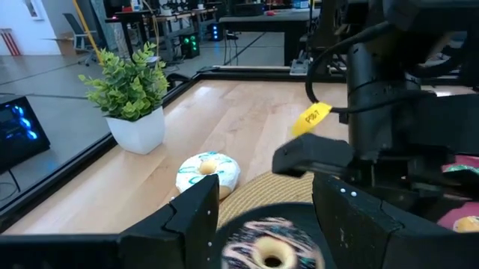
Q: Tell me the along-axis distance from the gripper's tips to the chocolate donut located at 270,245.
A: About 75 millimeters along the axis.
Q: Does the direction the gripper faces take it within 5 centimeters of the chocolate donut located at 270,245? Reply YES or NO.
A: NO
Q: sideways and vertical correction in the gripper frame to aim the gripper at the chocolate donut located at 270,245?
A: Go 16 millimeters right and 111 millimeters down.
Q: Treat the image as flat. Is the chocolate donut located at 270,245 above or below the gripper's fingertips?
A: The chocolate donut located at 270,245 appears below the gripper's fingertips in the image.
